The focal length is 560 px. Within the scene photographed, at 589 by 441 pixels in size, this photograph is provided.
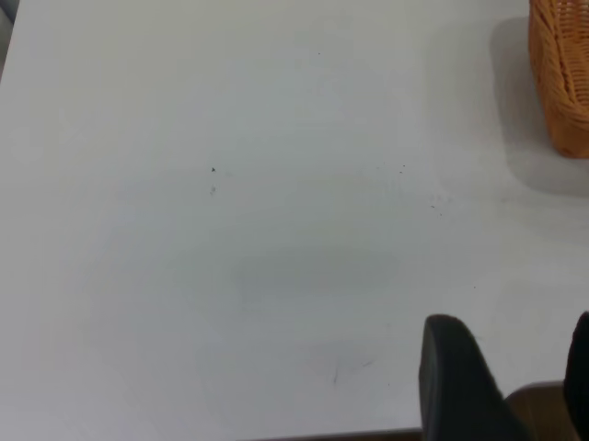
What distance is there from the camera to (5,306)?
45.4cm

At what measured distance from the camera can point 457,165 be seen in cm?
49.2

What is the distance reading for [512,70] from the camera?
0.535 m

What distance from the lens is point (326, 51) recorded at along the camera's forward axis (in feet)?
1.825

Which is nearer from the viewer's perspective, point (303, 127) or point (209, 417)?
point (209, 417)

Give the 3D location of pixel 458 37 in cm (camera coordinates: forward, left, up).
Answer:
(55.7, -15.5, 18.7)

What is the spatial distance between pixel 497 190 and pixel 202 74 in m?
0.295

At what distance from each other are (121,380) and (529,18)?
1.513 ft

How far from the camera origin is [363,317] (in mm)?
436

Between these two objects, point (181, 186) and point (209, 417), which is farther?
point (181, 186)

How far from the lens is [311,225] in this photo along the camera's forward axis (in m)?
0.473

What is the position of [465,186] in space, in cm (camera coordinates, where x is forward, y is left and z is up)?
(48.2, -14.0, 3.4)

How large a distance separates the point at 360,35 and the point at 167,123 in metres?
0.209

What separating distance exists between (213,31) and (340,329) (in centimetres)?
33.3

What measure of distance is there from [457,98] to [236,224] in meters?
0.236

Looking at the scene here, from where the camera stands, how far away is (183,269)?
18.14 inches

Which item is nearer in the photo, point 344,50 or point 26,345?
point 26,345

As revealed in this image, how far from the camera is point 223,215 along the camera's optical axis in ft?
1.580

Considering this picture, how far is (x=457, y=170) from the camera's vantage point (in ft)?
1.606

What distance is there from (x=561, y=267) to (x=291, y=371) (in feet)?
0.739

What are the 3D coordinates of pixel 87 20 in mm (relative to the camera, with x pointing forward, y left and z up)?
(588, 220, 214)
